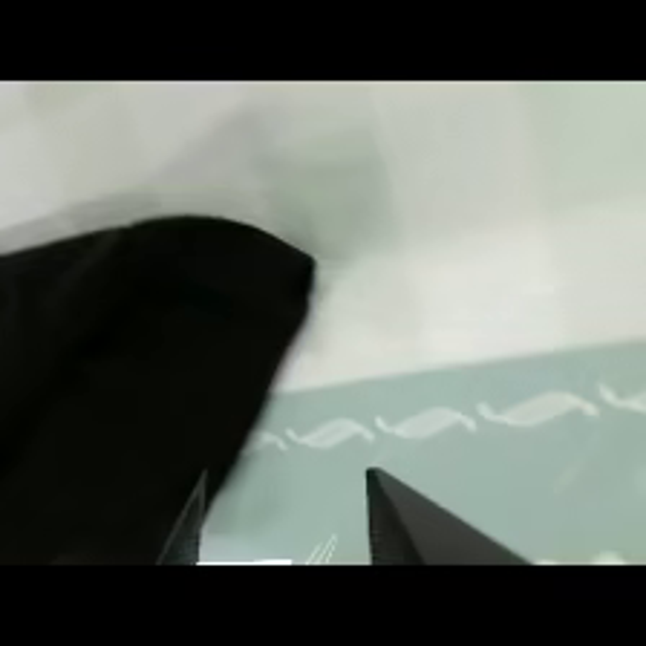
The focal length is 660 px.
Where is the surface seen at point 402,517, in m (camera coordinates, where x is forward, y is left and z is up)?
(0.157, -0.029, -0.038)

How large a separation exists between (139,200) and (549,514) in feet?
0.590

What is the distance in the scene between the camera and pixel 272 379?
9.63 inches

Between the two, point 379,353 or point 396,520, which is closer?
point 396,520

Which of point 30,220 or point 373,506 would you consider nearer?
point 373,506

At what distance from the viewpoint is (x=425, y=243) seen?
0.204 metres

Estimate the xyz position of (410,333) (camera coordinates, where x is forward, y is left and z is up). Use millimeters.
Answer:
(216, -43, 8)

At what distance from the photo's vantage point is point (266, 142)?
0.214 meters

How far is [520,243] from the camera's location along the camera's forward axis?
192 millimetres

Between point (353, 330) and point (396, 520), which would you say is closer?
point (396, 520)

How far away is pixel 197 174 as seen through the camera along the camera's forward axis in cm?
22.9

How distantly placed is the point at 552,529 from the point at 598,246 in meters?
0.095

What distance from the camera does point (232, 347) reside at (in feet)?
0.790

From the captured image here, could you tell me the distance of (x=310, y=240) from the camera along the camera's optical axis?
21.9 cm

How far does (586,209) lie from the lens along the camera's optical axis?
0.182 m

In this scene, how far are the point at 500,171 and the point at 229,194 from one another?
0.291ft

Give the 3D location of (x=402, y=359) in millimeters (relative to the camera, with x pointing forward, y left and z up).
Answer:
(220, -41, 0)

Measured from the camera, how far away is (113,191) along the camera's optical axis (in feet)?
0.808

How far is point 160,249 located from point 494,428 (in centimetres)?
12.9

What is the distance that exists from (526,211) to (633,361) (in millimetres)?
53

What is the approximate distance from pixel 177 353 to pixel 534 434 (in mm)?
128
